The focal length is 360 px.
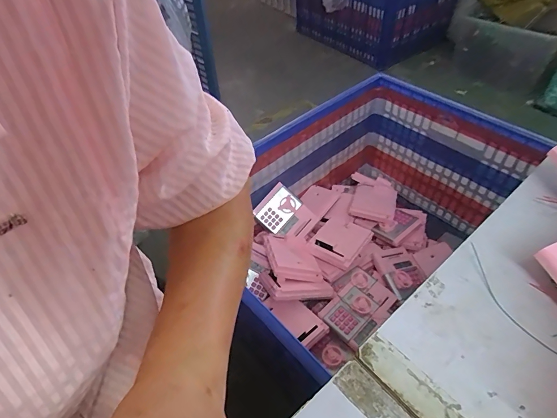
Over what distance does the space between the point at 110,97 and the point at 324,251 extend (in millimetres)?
779

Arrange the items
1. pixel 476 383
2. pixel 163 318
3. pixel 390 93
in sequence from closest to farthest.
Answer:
pixel 163 318 → pixel 476 383 → pixel 390 93

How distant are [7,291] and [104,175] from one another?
0.255 feet

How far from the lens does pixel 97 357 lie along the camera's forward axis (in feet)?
0.743

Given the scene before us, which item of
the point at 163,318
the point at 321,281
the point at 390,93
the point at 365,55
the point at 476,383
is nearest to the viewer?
the point at 163,318

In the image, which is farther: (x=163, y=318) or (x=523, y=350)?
(x=523, y=350)

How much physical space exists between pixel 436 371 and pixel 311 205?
2.835 ft

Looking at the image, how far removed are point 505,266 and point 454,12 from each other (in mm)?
1985

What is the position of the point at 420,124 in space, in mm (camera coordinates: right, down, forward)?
(438, -259, 1098)

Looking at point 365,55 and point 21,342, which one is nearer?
point 21,342

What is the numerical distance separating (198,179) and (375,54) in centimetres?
197.0

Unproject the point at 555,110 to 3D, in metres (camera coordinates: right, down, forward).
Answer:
(1.240, -0.443, 1.601)

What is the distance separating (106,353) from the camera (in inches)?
9.14

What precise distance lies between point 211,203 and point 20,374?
173 mm

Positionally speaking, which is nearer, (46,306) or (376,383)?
(46,306)

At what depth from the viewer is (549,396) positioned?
268mm

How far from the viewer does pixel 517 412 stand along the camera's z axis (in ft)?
0.865

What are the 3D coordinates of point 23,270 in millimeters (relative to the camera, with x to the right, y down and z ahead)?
(-137, 33, 192)

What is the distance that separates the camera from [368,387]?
11.24 inches

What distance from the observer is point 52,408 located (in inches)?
8.22

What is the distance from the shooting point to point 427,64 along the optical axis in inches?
77.74

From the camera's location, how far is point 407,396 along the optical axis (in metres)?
0.273

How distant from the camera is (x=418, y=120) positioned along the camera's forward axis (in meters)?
1.096
